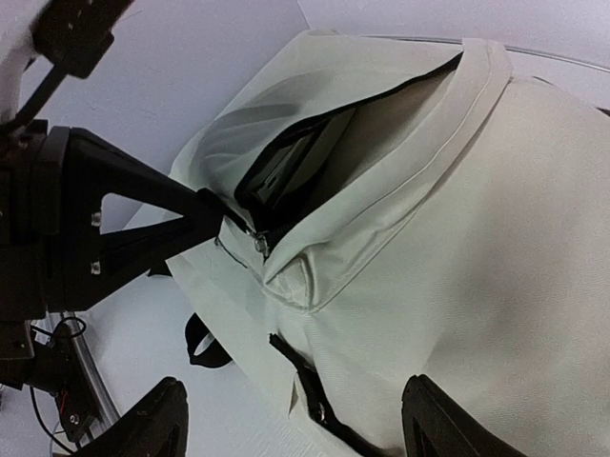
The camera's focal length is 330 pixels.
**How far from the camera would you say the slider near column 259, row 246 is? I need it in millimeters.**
165 mm

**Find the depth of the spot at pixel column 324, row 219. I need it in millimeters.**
154 mm

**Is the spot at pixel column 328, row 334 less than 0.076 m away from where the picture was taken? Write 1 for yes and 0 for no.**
0

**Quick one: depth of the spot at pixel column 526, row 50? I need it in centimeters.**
37.7 cm

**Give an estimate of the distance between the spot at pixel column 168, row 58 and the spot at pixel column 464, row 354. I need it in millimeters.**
588 mm

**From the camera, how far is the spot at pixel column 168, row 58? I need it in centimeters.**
48.9 cm

